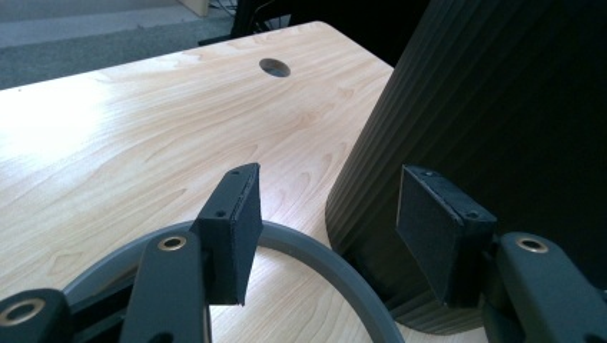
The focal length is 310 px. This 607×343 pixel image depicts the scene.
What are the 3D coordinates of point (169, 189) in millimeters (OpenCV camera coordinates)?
(-120, 16, 279)

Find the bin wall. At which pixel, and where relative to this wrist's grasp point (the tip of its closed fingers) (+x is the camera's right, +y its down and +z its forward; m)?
(494,143), offset (0.086, -0.021, 0.041)

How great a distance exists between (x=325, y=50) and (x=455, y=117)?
445mm

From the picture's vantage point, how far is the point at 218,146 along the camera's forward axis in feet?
1.088

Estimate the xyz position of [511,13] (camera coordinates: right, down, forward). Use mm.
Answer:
(92, -70, 136)

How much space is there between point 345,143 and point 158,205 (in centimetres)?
23.8

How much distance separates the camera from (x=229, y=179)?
93 millimetres

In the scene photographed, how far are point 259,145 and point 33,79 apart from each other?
126.8 cm

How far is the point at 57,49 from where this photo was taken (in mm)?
1279

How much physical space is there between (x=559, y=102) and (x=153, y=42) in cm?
173.9

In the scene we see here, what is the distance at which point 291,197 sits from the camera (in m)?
0.318

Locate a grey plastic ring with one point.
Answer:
(329, 269)

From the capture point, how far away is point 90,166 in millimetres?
268

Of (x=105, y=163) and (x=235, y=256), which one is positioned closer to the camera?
(x=235, y=256)

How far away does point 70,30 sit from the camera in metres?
1.380

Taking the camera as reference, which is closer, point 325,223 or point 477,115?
point 477,115

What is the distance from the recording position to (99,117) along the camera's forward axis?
305mm

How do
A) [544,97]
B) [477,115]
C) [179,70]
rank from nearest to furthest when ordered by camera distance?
[544,97]
[477,115]
[179,70]

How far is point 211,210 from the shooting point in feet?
0.248
